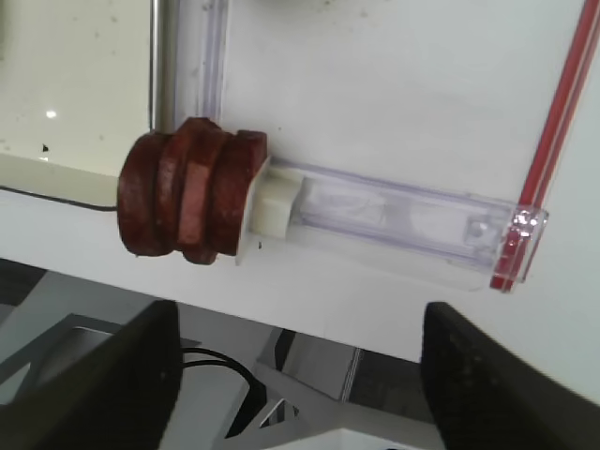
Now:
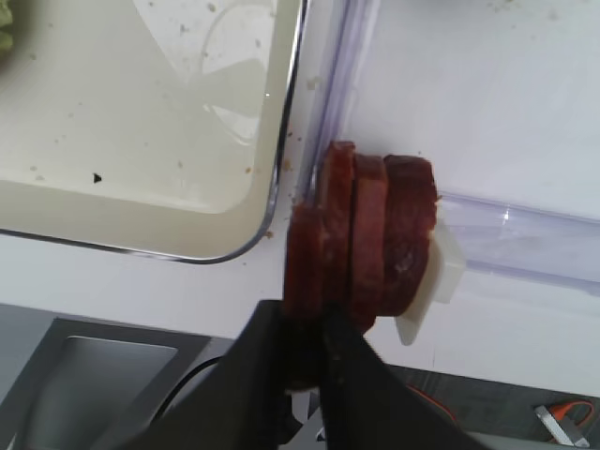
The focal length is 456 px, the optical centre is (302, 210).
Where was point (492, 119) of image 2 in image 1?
[333, 100]
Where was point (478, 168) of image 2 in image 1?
[329, 141]
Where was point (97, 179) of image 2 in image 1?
[44, 149]
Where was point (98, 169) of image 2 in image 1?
[46, 140]
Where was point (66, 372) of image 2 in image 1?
[66, 358]
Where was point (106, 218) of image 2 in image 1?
[45, 176]
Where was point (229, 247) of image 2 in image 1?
hidden
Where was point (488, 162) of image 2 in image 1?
[337, 137]
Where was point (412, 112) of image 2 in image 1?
[270, 94]
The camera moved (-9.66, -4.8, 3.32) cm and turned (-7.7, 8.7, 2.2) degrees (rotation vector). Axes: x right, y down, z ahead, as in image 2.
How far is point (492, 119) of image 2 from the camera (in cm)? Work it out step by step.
Match in image 1: (333, 100)
Lens distortion: small
With the camera's turn undone = (333, 100) rotated by (7.7, -8.7, -2.2) degrees = (258, 32)
Shift in x = 258 - 492 = -234 px
Pixels from centre = 258 - 302 = -44 px
Depth = (focal length * move right - pixels from centre * move ahead) / shift = (456 * (-9.66) - (-44) * 3.32) / (-234) = (-4404.96 - (-146.08)) / (-234) = -4258.88 / (-234) = 18.2 cm
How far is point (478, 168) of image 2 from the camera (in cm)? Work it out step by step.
Match in image 1: (329, 141)
Lens distortion: small
With the camera's turn undone = (329, 141) rotated by (7.7, -8.7, -2.2) degrees = (255, 77)
Shift in x = 255 - 478 = -223 px
Pixels from centre = 255 - 302 = -47 px
Depth = (focal length * move right - pixels from centre * move ahead) / shift = (456 * (-9.66) - (-47) * 3.32) / (-223) = (-4404.96 - (-156.04)) / (-223) = -4248.92 / (-223) = 19.1 cm
